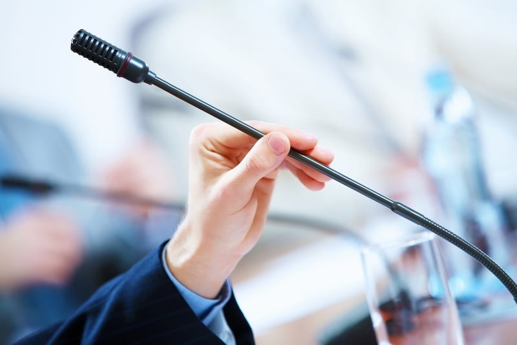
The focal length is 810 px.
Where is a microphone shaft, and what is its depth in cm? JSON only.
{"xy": [260, 134], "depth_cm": 60.1}
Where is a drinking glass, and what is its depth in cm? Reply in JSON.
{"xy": [410, 292], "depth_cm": 65.3}
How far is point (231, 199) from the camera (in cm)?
64.5
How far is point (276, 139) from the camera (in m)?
0.59
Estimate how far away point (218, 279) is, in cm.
70.6
